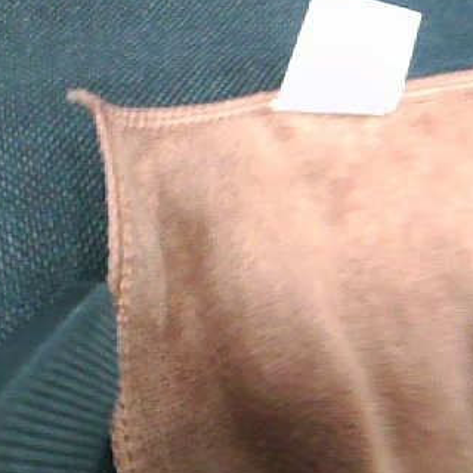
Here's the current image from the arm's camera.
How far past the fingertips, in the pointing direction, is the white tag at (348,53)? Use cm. 9.6 cm
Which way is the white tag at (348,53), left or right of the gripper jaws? right
